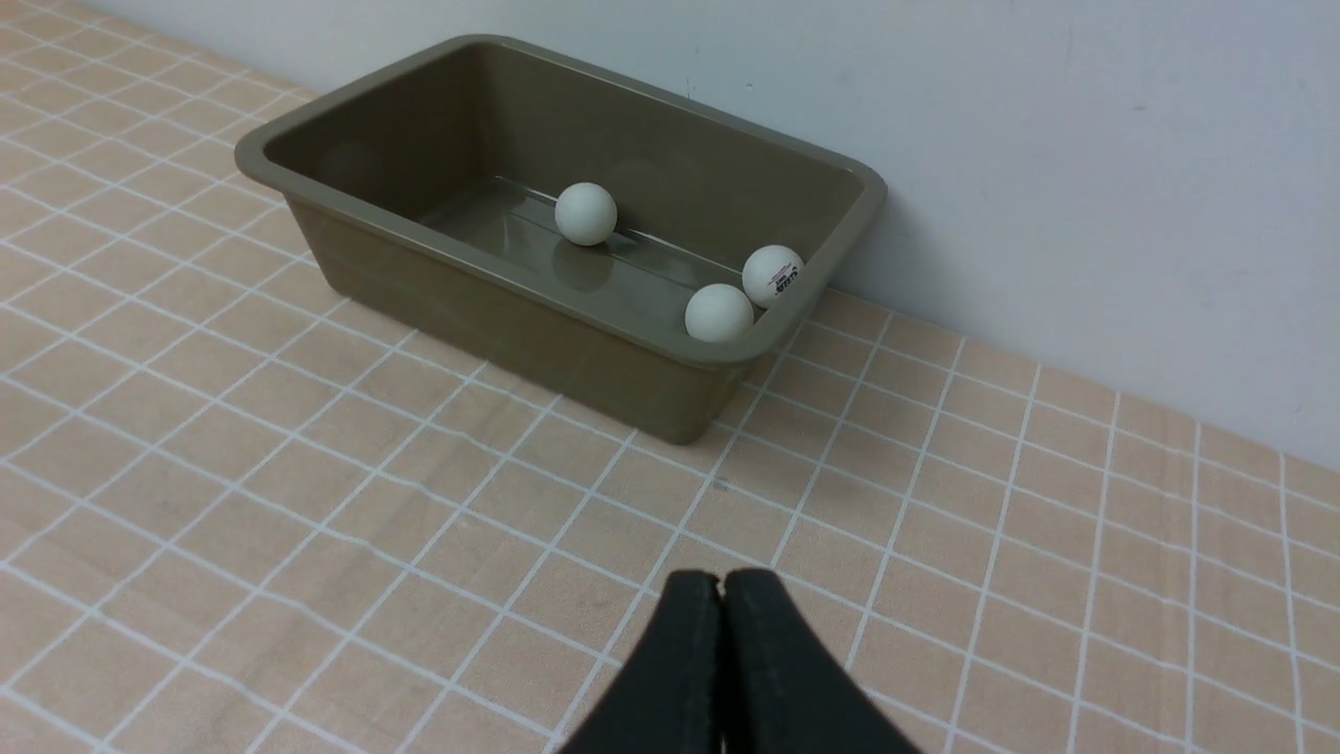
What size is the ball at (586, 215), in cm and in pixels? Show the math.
True size: about 4.0 cm
Endpoints: (586, 182), (586, 245)
Apparent size = 245 - 182 = 63 px
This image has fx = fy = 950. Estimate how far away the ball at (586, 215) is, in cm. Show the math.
Distance from the camera = focal length * true size / apparent size = 950 * 4.0 / 63 = 60.3 cm
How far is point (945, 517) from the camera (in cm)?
49.0
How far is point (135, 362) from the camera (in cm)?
50.0
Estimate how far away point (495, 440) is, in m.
0.49
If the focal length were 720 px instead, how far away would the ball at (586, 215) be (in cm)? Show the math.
Distance from the camera = focal length * true size / apparent size = 720 * 4.0 / 63 = 45.7 cm
